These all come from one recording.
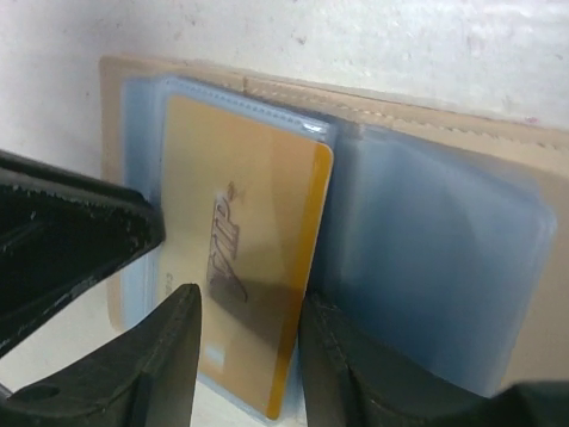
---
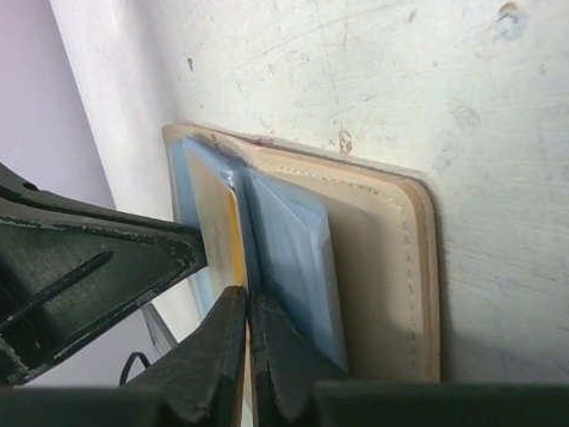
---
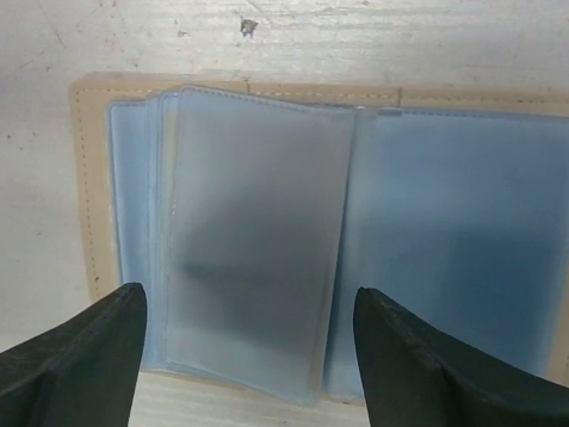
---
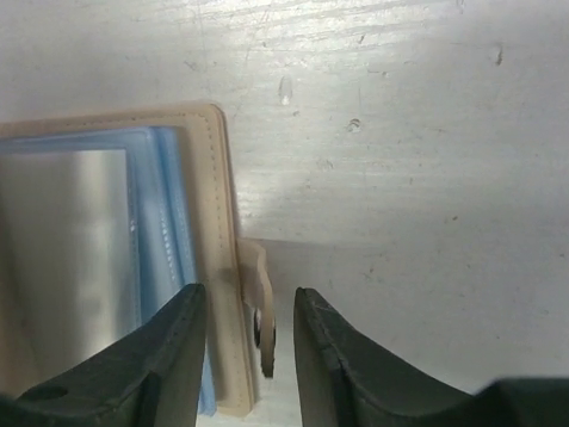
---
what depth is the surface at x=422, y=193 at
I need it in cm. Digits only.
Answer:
14.3
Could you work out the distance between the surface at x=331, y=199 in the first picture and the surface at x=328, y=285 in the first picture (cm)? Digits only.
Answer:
2.5
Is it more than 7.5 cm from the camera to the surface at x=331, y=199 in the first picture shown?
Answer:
yes
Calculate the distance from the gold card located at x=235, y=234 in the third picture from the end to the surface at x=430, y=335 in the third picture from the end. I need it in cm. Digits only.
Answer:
7.4
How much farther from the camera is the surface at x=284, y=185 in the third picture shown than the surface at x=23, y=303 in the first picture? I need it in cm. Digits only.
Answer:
2.2
